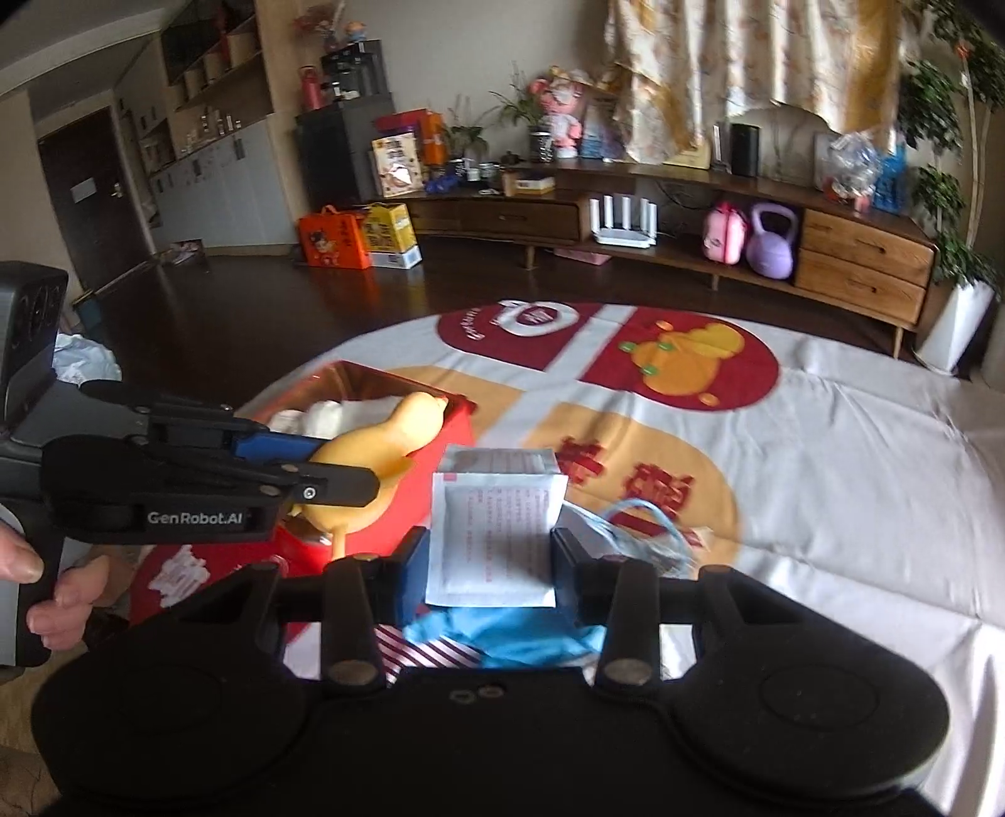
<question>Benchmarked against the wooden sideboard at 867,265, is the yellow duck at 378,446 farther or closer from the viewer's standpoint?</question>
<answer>Closer.</answer>
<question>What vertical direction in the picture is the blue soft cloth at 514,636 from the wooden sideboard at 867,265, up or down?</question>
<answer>Down.</answer>
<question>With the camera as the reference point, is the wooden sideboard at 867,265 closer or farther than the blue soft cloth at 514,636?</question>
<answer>Farther.</answer>
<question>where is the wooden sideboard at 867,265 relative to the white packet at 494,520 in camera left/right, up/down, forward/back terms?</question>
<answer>Right 126.0 centimeters / up 57.8 centimeters / forward 98.5 centimeters.</answer>
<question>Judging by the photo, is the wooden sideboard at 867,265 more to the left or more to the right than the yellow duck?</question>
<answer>Right.</answer>
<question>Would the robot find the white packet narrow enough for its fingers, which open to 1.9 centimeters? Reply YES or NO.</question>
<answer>NO.</answer>
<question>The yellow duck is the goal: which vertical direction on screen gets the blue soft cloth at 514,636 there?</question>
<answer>Up.</answer>
